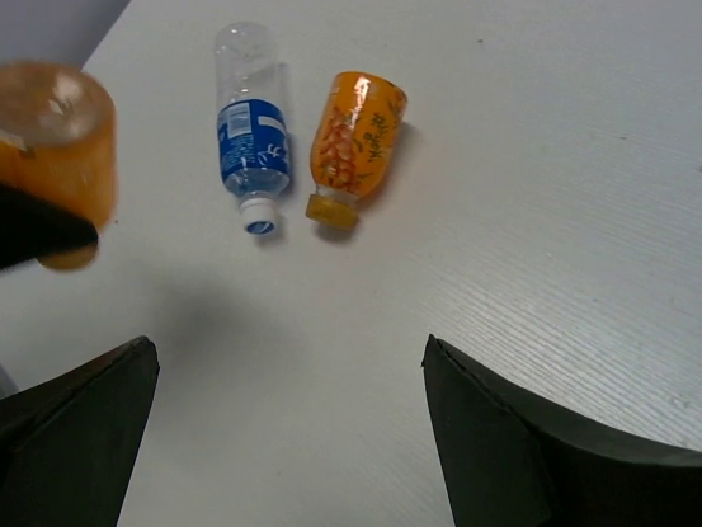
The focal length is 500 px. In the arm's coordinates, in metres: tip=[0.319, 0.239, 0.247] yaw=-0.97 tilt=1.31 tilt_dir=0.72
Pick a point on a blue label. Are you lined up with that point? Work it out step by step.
Blue label: pixel (250, 123)
Going straight down, the gripper lands at: (434, 435)
Error right in the image ≈ -0.123 m
Error up in the image ≈ 0.258 m
Image right, in the arm's axes = (cos(yaw), sin(yaw)) = (cos(-0.97), sin(-0.97)) = (0.565, -0.825)
Image up, in the arm's axes = (-sin(yaw), cos(yaw)) = (0.825, 0.565)
Move = error right × image right + error up × image up = -0.123 × (0.565, -0.825) + 0.258 × (0.825, 0.565) = (0.143, 0.247) m
Goal = tip + move = (0.319, 0.239) + (0.143, 0.247) = (0.462, 0.486) m
Length of the move = √(0.143² + 0.247²) = 0.285 m
Lined up (within 0.02 m)? 0.285 ≥ 0.02, so no
